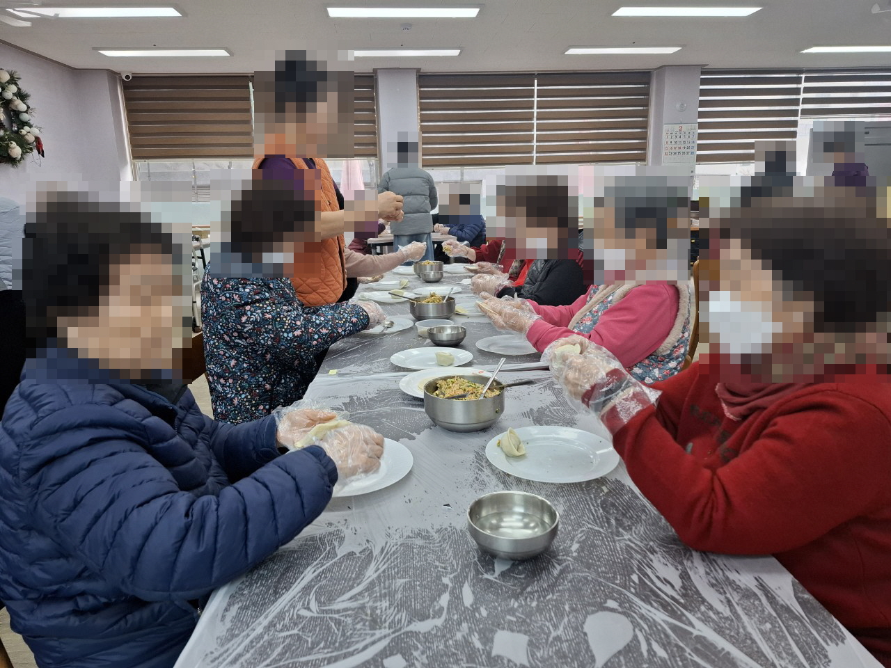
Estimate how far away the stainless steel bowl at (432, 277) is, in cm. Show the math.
Edge pixels: (418, 275), (444, 274)
True size ≈ 14.9 cm
Size in pixels = √((444 − 418)² + (275 − 274)²) = 26 px
Focal length ≈ 590 px
Depth = focal length × true size ÷ size in pixels = 590 × 14.9 ÷ 26 = 338.1 cm
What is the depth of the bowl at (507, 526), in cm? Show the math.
Edge pixels: (467, 525), (559, 525)
True size ≈ 13.1 cm
Size in pixels = 559 − 467 = 92 px
Depth = focal length × true size ÷ size in pixels = 590 × 13.1 ÷ 92 = 84.0 cm
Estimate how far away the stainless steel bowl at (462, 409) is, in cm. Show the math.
Edge pixels: (423, 403), (504, 403)
True size ≈ 17.9 cm
Size in pixels = 504 − 423 = 81 px
Depth = focal length × true size ÷ size in pixels = 590 × 17.9 ÷ 81 = 130.4 cm
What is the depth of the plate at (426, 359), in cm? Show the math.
Edge pixels: (390, 362), (471, 353)
True size ≈ 23.6 cm
Size in pixels = √((471 − 390)² + (362 − 353)²) = 81 px
Depth = focal length × true size ÷ size in pixels = 590 × 23.6 ÷ 81 = 171.9 cm
